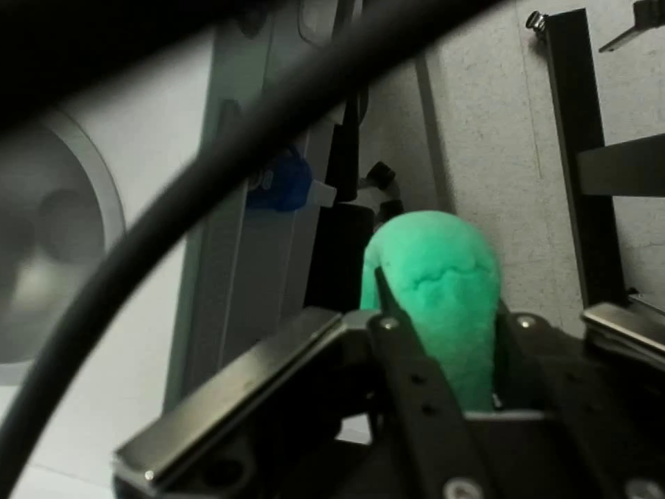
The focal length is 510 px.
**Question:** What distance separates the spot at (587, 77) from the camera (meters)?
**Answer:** The camera is 0.949 meters from the spot at (587, 77).

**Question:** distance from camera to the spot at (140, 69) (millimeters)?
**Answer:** Depth: 246 millimeters.

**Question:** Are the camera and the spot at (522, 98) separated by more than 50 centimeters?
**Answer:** yes

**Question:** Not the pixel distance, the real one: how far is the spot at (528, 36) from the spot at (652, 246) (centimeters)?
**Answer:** 52.2 centimeters

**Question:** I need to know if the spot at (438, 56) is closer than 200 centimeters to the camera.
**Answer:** yes

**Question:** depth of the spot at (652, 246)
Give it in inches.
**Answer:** Around 42.5 inches.

